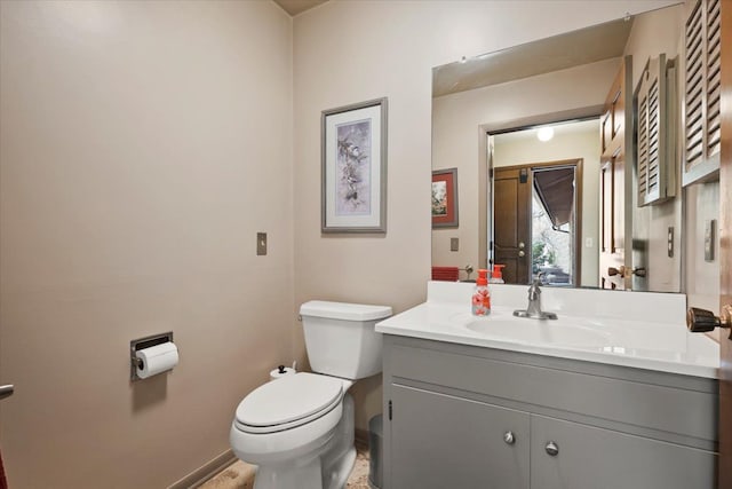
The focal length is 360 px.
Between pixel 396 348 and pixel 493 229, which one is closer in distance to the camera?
pixel 396 348

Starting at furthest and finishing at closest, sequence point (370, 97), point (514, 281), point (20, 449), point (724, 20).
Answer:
point (370, 97) > point (514, 281) > point (20, 449) > point (724, 20)

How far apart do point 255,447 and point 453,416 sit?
2.21 feet

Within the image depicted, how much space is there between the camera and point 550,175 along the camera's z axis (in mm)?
1515

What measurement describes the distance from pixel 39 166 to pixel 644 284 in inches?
83.5

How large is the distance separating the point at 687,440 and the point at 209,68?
215 cm

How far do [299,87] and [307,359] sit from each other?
163 centimetres

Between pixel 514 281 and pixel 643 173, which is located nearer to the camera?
pixel 643 173

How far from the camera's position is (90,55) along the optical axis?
4.17ft

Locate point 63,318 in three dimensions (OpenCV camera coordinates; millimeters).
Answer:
(-1014, 249, 1206)

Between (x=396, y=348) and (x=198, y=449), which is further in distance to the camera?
(x=198, y=449)

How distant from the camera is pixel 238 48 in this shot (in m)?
1.83

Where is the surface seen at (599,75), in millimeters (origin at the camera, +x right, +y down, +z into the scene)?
(930, -673, 1431)

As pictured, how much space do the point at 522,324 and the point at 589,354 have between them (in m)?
0.43

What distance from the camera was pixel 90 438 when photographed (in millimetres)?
1267

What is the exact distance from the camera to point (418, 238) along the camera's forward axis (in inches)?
70.2

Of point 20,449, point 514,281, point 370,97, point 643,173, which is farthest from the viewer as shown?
point 370,97

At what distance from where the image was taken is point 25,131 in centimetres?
112

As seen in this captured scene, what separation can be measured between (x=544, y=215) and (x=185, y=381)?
1723 millimetres

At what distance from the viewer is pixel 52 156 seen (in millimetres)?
1176

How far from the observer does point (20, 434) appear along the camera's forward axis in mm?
1104

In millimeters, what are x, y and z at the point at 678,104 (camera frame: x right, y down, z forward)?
(1051, -469, 1209)

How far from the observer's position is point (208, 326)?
66.6 inches
